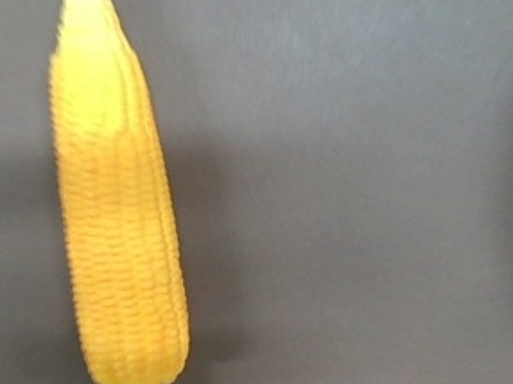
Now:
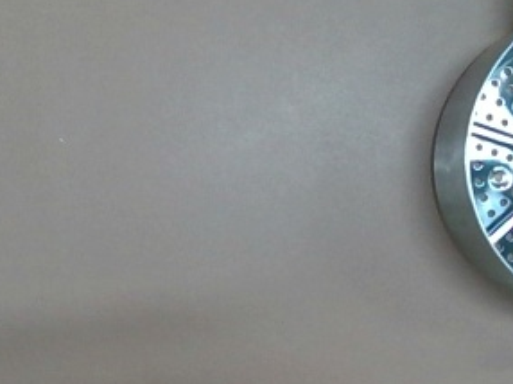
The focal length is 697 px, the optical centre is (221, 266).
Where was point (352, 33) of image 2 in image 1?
out of view
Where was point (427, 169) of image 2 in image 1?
out of view
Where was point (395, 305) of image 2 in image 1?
out of view
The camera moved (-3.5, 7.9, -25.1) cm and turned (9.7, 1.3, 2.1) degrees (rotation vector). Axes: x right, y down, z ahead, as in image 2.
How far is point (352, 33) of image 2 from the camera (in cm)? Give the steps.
Same point in image 1: out of view, so can't triangulate
Depth by eye ≈ 56.1 cm
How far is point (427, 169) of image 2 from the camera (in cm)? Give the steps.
Same point in image 1: out of view, so can't triangulate
Depth by eye ≈ 57.2 cm
